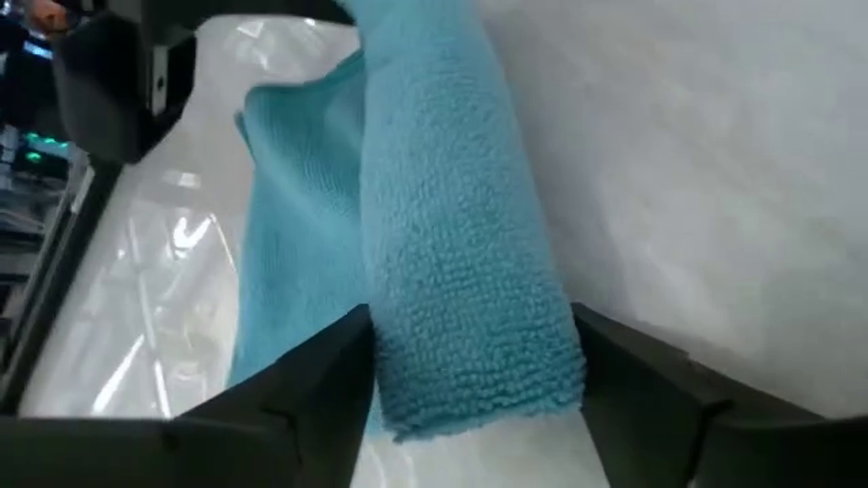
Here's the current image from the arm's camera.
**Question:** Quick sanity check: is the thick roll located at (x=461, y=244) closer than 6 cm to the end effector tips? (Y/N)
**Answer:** Y

